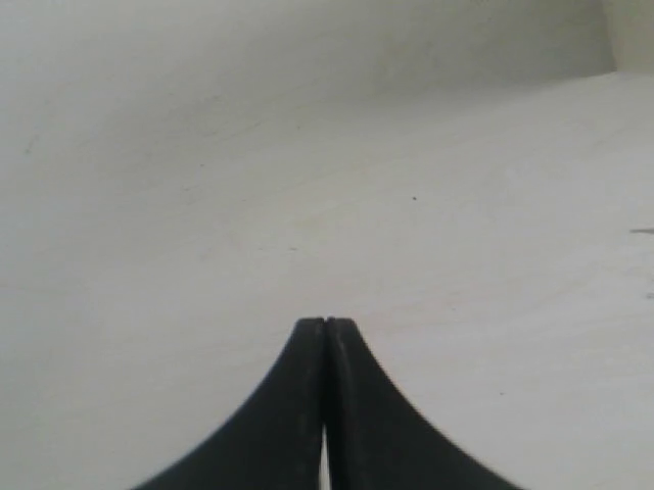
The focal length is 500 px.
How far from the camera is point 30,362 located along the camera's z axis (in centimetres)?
31.5

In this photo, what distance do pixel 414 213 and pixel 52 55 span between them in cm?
19.6

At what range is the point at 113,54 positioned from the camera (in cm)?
24.8

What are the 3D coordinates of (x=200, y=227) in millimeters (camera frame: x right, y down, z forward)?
(-66, 3, 267)

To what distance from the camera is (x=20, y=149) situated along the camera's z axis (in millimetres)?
272

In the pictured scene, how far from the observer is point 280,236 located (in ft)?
0.854

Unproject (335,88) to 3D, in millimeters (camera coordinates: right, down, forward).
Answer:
(5, -62, 233)

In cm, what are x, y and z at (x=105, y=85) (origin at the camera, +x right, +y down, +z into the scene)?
(-10.9, -6.8, 25.3)

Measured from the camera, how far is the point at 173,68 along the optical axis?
244 millimetres

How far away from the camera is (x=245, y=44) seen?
0.235 metres

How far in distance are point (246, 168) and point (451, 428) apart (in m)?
0.177

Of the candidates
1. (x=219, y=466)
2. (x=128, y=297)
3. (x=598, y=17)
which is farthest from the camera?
(x=128, y=297)

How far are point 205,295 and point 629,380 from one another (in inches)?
8.68

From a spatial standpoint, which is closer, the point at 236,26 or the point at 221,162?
the point at 236,26

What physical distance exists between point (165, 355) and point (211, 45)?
6.93 inches

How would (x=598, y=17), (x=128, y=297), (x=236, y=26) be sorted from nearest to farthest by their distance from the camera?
(x=598, y=17) < (x=236, y=26) < (x=128, y=297)

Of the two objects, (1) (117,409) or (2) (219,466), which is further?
(1) (117,409)

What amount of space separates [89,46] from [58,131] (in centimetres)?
4.8

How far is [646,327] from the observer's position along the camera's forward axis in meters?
0.240

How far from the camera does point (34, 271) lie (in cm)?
29.4

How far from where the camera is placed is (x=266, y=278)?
0.882 ft

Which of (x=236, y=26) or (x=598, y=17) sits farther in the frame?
(x=236, y=26)

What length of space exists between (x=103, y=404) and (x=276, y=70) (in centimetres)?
23.1
